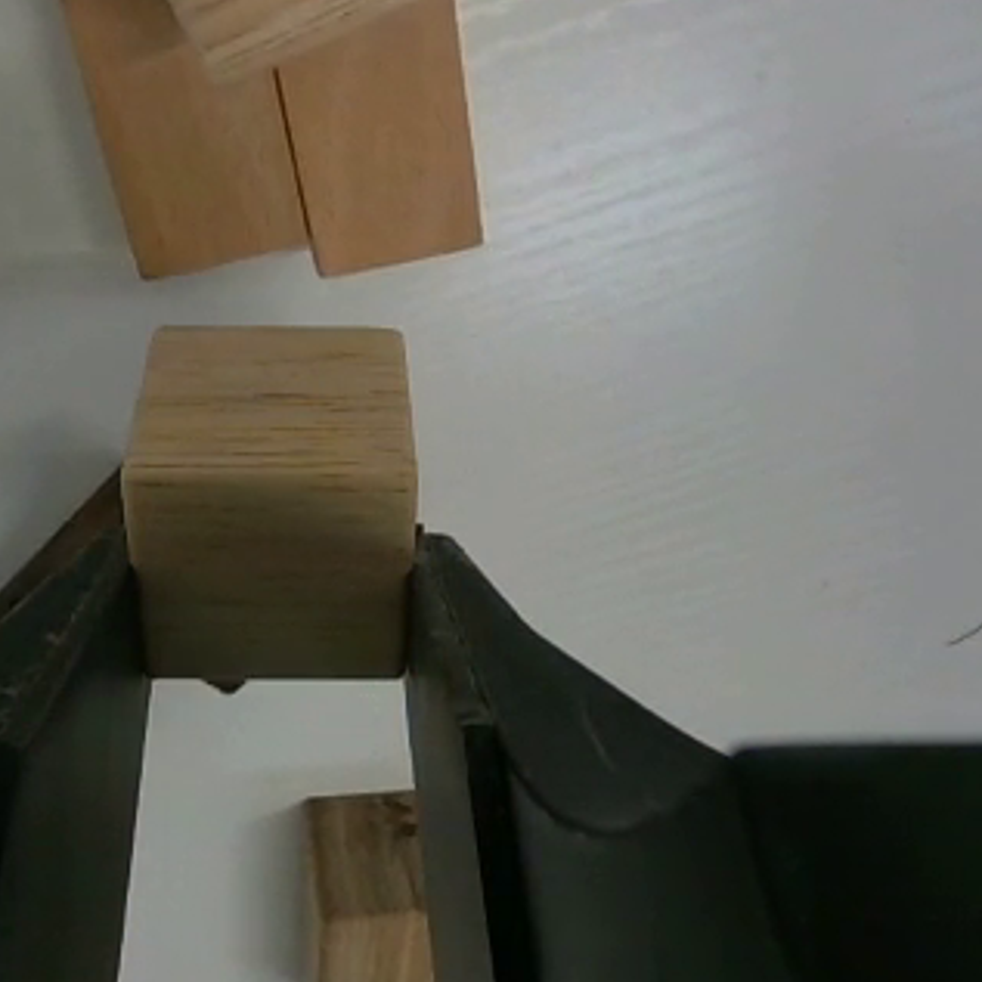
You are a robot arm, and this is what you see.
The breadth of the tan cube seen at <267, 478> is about 3.0 cm.
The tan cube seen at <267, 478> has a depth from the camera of 12.3 cm.
